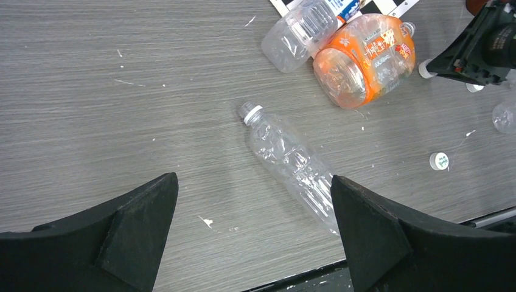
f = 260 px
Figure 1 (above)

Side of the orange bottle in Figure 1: right.
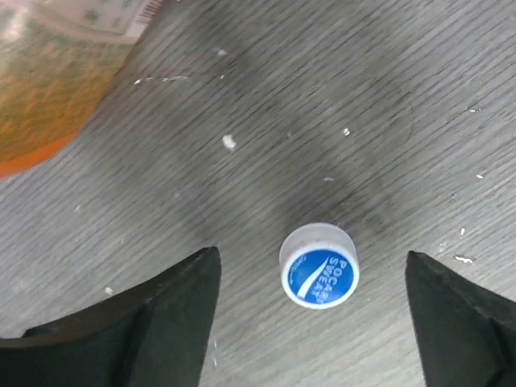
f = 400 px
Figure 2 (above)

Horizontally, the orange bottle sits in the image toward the left.
